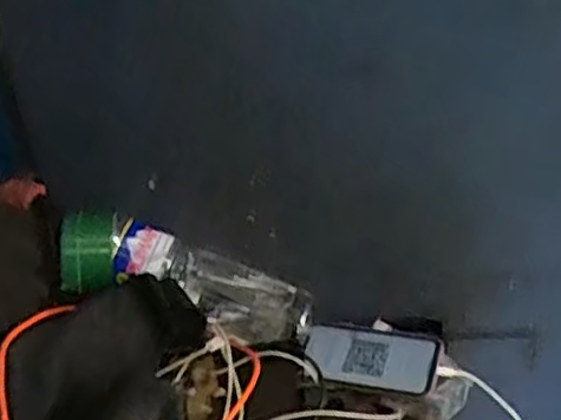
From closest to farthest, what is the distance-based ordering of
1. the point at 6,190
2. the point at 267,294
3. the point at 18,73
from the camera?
the point at 6,190, the point at 18,73, the point at 267,294

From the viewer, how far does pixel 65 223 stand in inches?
30.72

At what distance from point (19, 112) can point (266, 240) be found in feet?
0.93

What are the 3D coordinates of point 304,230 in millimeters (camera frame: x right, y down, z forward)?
(25, 22, 801)

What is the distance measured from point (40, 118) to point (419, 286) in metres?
0.43

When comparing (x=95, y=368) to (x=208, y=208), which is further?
(x=208, y=208)

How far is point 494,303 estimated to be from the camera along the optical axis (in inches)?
32.07

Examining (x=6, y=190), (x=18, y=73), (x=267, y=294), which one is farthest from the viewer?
(x=267, y=294)

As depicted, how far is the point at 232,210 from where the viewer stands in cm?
80.7

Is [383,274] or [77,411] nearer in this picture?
[77,411]

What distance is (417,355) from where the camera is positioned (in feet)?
2.61

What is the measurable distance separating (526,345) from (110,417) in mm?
459

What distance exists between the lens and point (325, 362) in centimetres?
79.9

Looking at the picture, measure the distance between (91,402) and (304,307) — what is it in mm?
240

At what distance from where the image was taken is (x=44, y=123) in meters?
0.78

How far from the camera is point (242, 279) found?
2.718 ft

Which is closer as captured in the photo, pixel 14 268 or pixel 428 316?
pixel 14 268

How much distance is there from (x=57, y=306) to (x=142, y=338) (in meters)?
0.09

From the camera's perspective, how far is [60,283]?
75.5 centimetres

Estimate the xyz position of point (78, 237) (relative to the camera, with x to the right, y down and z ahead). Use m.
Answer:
(-0.201, 0.028, 0.772)

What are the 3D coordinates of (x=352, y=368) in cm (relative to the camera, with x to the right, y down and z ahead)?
(7.4, 16.4, 79.2)

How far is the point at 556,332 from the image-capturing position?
2.715ft

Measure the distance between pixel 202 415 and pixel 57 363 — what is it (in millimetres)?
143
